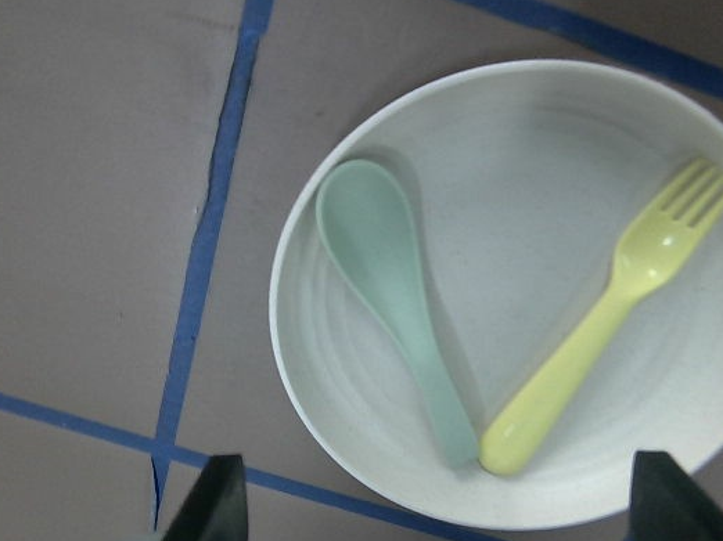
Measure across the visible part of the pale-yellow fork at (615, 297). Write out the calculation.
Real size ≈ 15.7 cm
Endpoints: (484, 466), (716, 168)
Apparent size = √((716 − 484)² + (466 − 168)²) = 378 px
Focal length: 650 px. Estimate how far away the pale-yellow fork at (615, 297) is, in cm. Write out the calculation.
Distance from the camera = focal length × real size / apparent size = 650 × 15.7 / 378 = 27.0 cm
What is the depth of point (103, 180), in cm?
26.0
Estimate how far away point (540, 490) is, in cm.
30.0
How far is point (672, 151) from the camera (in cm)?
24.4
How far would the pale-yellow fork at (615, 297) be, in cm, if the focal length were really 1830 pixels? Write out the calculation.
Distance from the camera = focal length × real size / apparent size = 1830 × 15.7 / 378 = 76.0 cm
